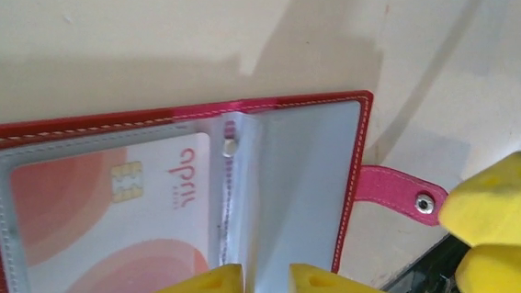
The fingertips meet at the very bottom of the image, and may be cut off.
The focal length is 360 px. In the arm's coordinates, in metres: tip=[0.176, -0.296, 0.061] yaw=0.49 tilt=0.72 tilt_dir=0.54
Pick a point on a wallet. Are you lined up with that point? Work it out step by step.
Wallet: at (95, 212)
Going straight down, the gripper lands at: (192, 221)
Gap right in the picture ≈ -0.028 m
Gap up in the picture ≈ 0.016 m
Picture right, in the arm's axes = (cos(yaw), sin(yaw)) = (cos(0.49), sin(0.49)) = (0.882, 0.471)
Picture up, in the arm's axes = (-sin(yaw), cos(yaw)) = (-0.471, 0.882)
Move = gap right × picture right + gap up × picture up = -0.028 × (0.882, 0.471) + 0.016 × (-0.471, 0.882) = (-0.032, 0.001) m
Goal = tip + move = (0.176, -0.296) + (-0.032, 0.001) = (0.144, -0.295) m
Length of the move = √((-0.032)² + 0.001²) = 0.032 m
Lined up (within 0.02 m)? 0.032 ≥ 0.02, so no
